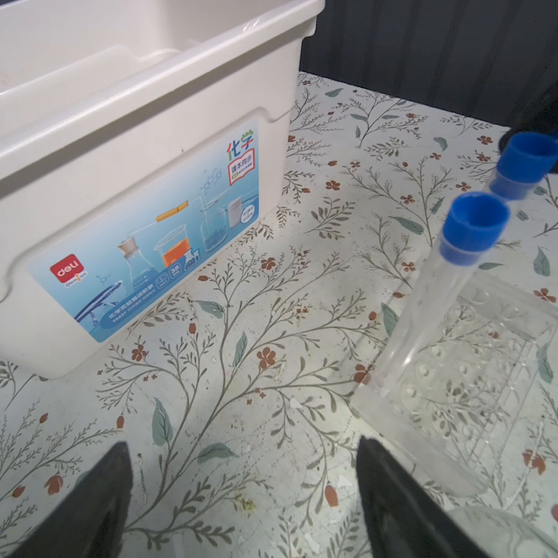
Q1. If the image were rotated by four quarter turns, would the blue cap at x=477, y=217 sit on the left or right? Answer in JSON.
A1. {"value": "right"}

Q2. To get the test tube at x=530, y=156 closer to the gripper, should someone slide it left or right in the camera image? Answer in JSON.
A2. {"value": "left"}

